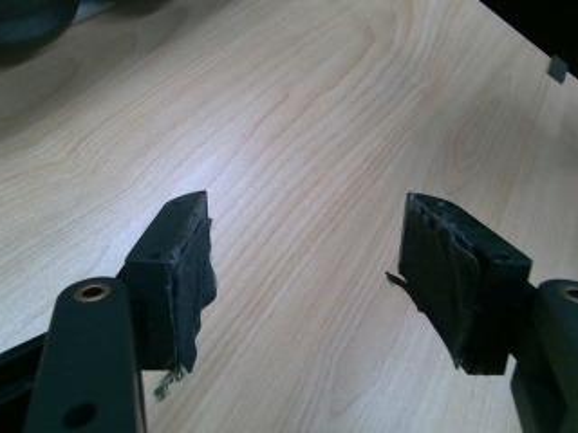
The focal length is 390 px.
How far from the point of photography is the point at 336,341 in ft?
0.65

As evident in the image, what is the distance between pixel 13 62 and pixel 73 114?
44 millimetres

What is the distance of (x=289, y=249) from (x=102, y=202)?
9.8cm

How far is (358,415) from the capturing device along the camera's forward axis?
0.612ft

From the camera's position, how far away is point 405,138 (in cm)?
29.5

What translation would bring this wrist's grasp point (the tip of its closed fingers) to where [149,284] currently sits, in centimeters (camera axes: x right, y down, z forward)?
(-2.9, 1.0, -4.3)

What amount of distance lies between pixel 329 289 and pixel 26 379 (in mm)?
165

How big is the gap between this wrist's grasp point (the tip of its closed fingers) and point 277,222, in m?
0.11

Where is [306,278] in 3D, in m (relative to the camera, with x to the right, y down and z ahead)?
(0.009, 0.033, 0.209)

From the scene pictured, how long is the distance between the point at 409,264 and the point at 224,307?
108 millimetres

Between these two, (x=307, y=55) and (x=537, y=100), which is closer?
(x=307, y=55)

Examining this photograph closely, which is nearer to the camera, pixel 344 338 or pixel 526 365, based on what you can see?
pixel 526 365

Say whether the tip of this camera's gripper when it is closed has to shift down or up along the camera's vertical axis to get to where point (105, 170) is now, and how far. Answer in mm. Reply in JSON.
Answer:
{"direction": "up", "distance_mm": 25}

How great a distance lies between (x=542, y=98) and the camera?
1.351 feet

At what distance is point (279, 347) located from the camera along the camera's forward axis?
7.34 inches

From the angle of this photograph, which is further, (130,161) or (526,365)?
(130,161)

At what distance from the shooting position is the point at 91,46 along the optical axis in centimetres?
22.3

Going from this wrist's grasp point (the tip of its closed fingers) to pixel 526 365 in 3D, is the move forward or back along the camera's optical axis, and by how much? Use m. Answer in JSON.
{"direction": "back", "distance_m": 0.042}

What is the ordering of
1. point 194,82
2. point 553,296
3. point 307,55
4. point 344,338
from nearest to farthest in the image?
point 553,296 < point 344,338 < point 194,82 < point 307,55

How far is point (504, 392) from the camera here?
0.23 metres

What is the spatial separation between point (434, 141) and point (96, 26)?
24.7cm

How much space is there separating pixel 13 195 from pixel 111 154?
0.05 m

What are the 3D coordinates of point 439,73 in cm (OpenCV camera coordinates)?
(13.4, -12.8, 35.7)

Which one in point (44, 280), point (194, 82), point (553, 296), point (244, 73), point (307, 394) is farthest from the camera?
point (244, 73)

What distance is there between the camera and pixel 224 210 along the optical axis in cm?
20.9

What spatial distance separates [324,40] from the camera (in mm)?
312

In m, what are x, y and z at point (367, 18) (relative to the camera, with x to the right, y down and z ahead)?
(0.069, -0.176, 0.352)
